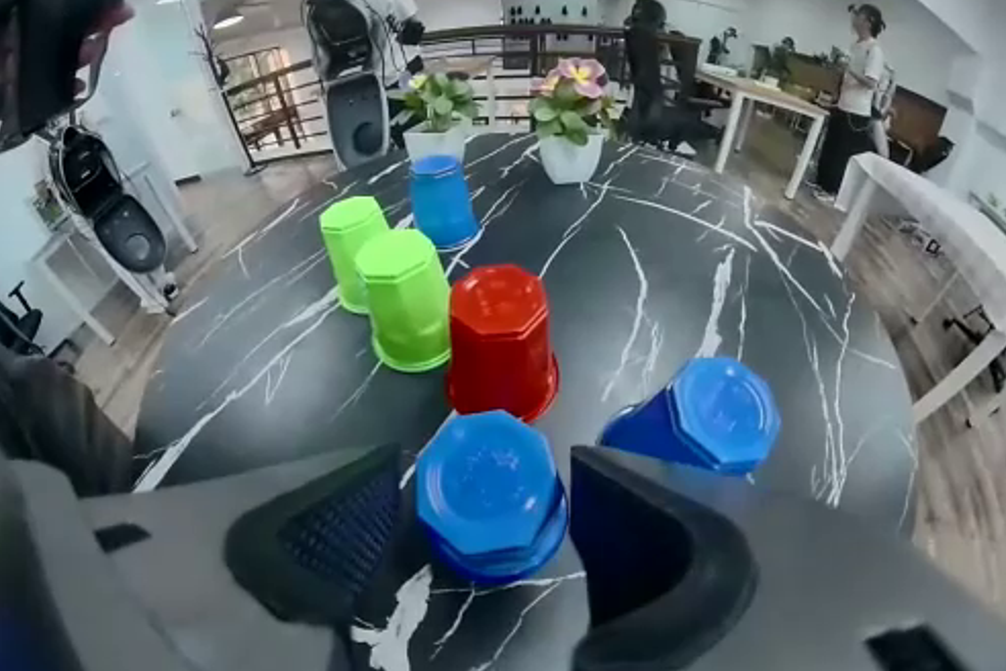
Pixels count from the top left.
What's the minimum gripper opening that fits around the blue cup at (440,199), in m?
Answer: That'd be about 0.055 m.
